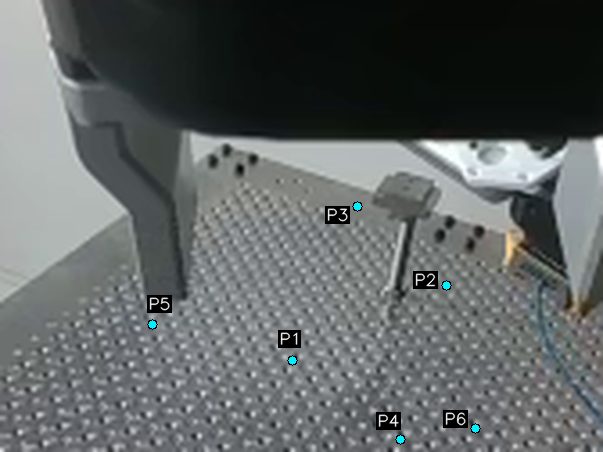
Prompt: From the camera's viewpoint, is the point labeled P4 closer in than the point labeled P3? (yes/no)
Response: yes

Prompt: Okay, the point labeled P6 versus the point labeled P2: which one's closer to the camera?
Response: the point labeled P6

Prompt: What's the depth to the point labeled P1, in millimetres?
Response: 816 millimetres

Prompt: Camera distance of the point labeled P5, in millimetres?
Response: 836 millimetres

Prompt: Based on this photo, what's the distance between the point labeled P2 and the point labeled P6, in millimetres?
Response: 188 millimetres

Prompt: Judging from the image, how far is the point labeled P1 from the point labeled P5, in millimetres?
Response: 112 millimetres

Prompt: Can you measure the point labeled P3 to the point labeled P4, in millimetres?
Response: 333 millimetres

